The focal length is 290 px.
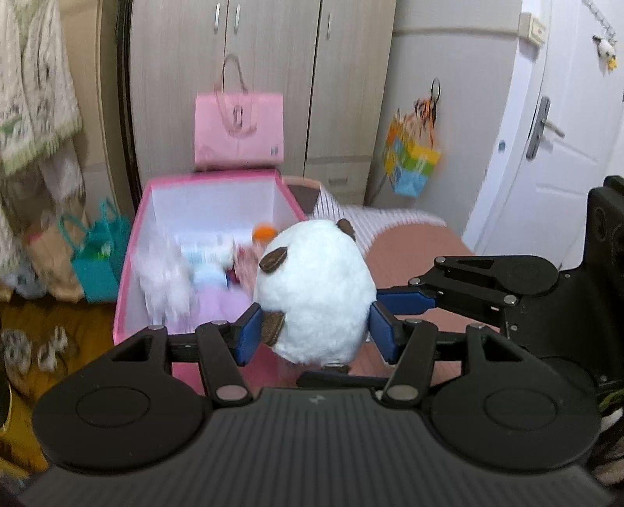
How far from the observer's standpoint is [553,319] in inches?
4.26

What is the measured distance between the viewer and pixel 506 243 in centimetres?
95.8

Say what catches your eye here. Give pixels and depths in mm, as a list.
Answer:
- pink box (129, 250): 255 mm

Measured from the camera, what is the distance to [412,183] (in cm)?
98.2

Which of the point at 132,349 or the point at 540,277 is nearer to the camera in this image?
the point at 132,349

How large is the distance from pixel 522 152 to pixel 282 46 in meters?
0.927

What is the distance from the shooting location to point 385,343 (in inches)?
4.55

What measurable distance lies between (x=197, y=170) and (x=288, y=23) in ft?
2.209

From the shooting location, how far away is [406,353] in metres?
0.082

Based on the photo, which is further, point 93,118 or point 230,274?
point 93,118

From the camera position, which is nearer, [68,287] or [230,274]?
[230,274]

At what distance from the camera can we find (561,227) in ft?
3.303

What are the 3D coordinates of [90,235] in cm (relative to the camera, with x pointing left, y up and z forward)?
(88.6, 2.5, 89.7)

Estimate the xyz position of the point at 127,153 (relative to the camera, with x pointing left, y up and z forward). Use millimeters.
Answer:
(587, 277, 744)

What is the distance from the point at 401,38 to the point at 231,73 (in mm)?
760

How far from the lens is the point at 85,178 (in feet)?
3.189

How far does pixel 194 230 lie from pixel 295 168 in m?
0.861

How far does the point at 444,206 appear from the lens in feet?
3.128
